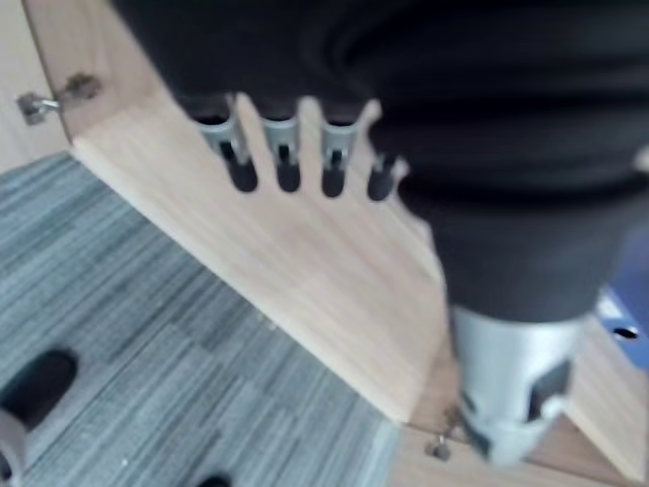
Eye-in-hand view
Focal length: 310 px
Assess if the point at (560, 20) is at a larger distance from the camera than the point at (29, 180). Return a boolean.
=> False
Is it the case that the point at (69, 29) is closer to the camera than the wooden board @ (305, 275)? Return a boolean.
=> True
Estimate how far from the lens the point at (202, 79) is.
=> 68 millimetres
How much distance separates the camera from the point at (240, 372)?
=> 569 millimetres
